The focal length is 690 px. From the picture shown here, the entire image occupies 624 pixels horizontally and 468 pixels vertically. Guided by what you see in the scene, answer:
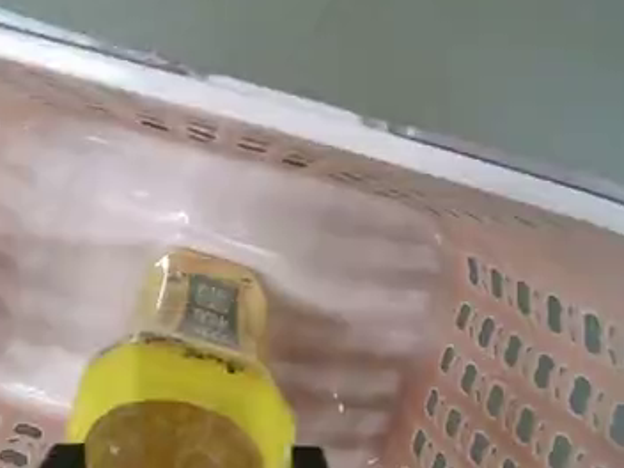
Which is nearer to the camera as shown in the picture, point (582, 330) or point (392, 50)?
point (582, 330)

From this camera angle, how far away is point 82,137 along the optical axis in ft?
1.045

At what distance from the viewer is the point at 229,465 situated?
160 mm

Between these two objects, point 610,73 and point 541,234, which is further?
point 610,73

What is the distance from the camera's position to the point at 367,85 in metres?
0.343

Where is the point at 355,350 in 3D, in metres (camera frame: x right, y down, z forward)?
(0.021, 0.059, 0.355)

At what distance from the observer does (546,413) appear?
10.21 inches

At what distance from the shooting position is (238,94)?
0.560ft

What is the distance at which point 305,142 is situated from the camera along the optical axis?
183 millimetres

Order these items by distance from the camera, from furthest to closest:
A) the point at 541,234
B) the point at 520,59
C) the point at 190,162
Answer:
the point at 520,59 → the point at 190,162 → the point at 541,234

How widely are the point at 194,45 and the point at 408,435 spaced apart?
220 mm

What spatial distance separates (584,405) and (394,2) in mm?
201

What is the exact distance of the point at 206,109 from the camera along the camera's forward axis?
0.558 feet

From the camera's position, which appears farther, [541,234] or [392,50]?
[392,50]

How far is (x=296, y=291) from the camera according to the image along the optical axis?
34.6 cm

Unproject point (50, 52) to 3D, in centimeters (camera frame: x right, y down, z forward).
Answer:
(-6.3, -4.4, 16.1)

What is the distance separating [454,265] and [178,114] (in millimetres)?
189

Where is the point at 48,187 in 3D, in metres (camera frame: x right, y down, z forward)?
(-0.127, -0.023, 0.321)

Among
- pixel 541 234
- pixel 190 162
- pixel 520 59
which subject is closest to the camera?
pixel 541 234

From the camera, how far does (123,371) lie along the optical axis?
0.572 feet

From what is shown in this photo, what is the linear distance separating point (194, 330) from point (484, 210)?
0.338 feet

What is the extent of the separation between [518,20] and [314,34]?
9.9cm

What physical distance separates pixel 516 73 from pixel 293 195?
0.410 ft
